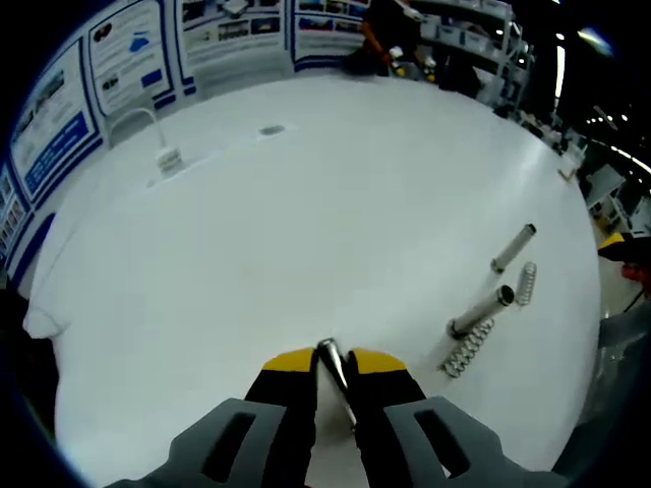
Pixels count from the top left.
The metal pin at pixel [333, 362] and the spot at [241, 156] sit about 272 millimetres from each other.
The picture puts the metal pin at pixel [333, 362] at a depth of 109 millimetres.
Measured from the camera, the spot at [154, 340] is 113 millimetres away.
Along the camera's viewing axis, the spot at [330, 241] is 173 millimetres out.
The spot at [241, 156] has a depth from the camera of 259 millimetres.
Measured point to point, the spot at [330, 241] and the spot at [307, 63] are 2281 millimetres apart.
